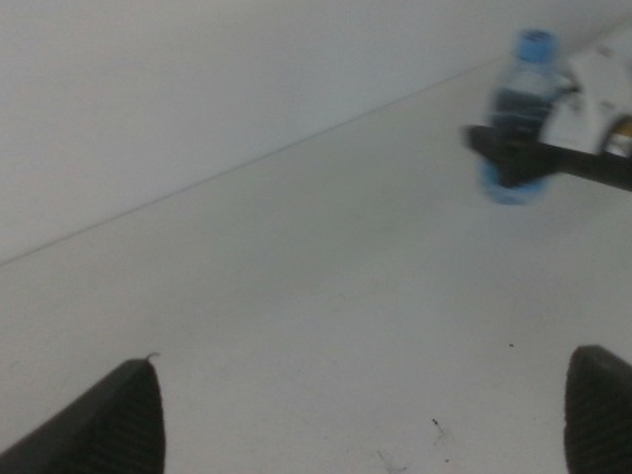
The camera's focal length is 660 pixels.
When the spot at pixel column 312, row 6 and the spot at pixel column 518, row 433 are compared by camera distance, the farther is the spot at pixel column 312, row 6.
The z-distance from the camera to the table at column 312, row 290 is 617 mm.
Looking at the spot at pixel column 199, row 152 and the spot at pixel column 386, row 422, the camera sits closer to the spot at pixel column 386, row 422.
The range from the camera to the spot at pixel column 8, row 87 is 544 mm.
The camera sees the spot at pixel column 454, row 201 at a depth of 688 mm.
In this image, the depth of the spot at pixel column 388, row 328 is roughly 577 mm.
